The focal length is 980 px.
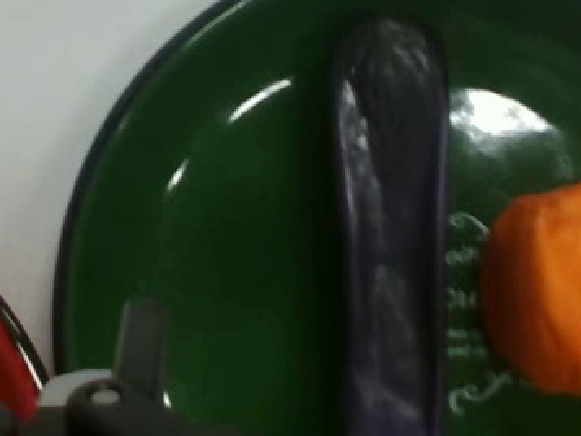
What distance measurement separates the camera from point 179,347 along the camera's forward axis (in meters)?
0.309

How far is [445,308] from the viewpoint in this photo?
0.945ft

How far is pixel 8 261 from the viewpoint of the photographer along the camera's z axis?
1.042 feet

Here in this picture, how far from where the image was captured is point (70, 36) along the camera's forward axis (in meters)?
0.333

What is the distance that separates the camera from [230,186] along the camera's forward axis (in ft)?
1.044

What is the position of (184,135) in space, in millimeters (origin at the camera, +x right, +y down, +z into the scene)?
(-34, -27, 316)

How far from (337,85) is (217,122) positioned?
0.147ft

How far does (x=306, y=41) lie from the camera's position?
1.050 ft

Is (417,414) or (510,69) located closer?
(417,414)

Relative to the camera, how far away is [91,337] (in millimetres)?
296

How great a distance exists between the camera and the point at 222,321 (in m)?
0.310

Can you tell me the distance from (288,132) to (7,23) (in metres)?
0.107

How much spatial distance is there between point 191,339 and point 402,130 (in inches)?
3.62

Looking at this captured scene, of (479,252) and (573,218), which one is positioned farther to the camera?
(479,252)

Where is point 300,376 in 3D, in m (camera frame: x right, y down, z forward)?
(0.003, 0.048, 0.307)

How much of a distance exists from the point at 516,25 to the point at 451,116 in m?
0.035

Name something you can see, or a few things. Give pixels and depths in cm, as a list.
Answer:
- green plate (231,249): 31.5 cm
